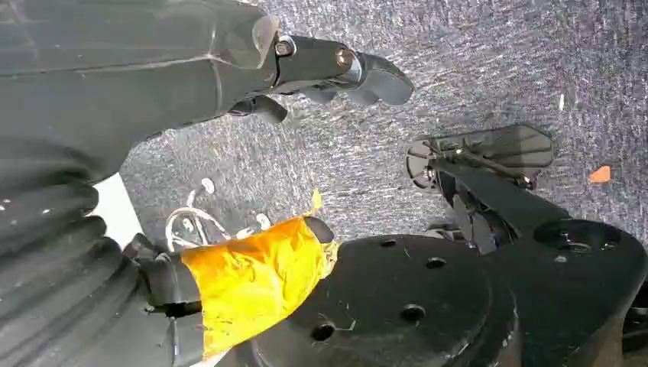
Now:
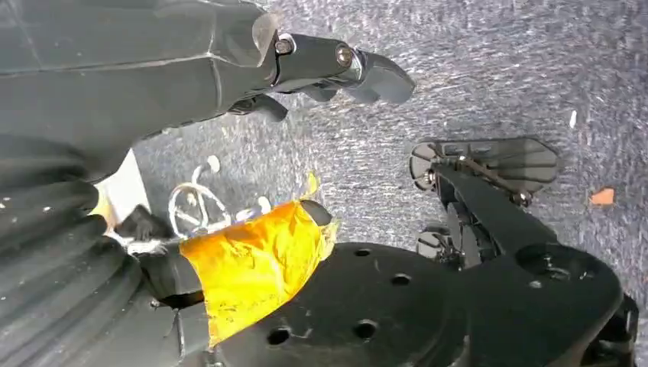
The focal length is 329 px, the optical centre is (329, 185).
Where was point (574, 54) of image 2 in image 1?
[555, 40]
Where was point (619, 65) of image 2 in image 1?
[599, 45]
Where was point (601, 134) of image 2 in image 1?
[591, 114]
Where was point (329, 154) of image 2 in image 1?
[325, 162]
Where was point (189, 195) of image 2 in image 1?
[186, 220]
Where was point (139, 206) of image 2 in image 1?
[138, 234]
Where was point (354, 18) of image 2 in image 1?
[336, 27]
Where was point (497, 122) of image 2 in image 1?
[488, 113]
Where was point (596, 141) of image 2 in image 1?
[586, 121]
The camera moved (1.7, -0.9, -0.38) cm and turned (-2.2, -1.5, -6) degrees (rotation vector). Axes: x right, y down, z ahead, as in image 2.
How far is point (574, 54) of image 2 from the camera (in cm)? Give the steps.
Match in image 1: (555, 40)
Lens distortion: small
With the camera's turn undone = (555, 40) rotated by (2.2, 1.5, 6) degrees = (587, 48)
Shift in x = 587 - 574 = 13 px
Pixels from centre = 587 - 329 = 258 px
Depth = (focal length · move right - pixels from centre · move ahead) / shift = (329 · 1.7 - 258 · (-0.38)) / 13 = (559.3 - (-98.04)) / 13 = 657.34 / 13 = 50.6 cm
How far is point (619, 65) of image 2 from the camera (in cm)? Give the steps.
Match in image 1: (599, 45)
Lens distortion: small
With the camera's turn undone = (599, 45) rotated by (2.2, 1.5, 6) degrees = (633, 57)
Shift in x = 633 - 619 = 14 px
Pixels from centre = 633 - 329 = 304 px
Depth = (focal length · move right - pixels from centre · move ahead) / shift = (329 · 1.7 - 304 · (-0.38)) / 14 = (559.3 - (-115.52)) / 14 = 674.82 / 14 = 48.2 cm
